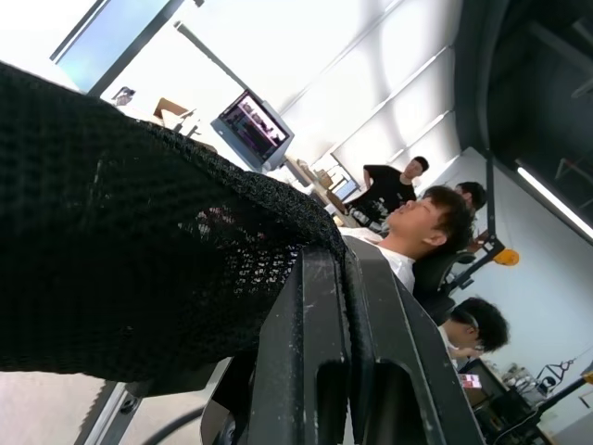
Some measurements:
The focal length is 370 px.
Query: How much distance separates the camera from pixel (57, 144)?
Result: about 8.6 cm
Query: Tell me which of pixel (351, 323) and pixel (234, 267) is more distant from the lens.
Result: pixel (234, 267)
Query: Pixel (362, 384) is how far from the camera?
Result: about 6.1 cm
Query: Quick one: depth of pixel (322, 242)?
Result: about 9.5 cm
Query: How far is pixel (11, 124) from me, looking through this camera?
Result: about 8.1 cm
